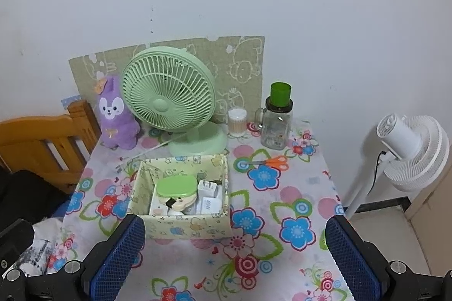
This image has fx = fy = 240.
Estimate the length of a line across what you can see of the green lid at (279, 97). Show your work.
Actual size ≈ 6.3 cm
Opposite edges: (279, 107), (281, 82)
Apparent size = √((281 − 279)² + (107 − 82)²) = 25 px
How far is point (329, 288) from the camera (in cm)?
37.7
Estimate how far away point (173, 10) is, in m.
0.515
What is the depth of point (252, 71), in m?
0.656
